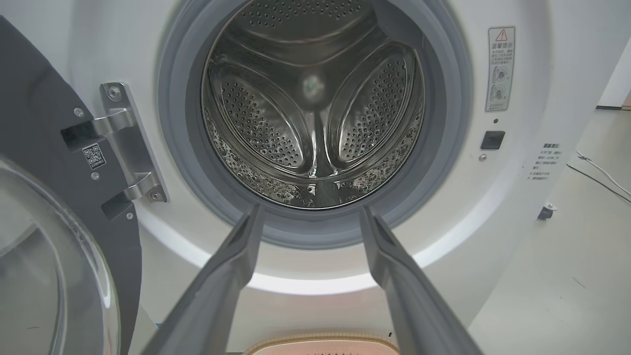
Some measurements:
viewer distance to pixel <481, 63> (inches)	7.8
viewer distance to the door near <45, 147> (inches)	6.6
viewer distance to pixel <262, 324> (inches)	15.8
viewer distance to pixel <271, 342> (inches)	16.2
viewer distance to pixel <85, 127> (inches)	8.2
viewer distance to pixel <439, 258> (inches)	12.0
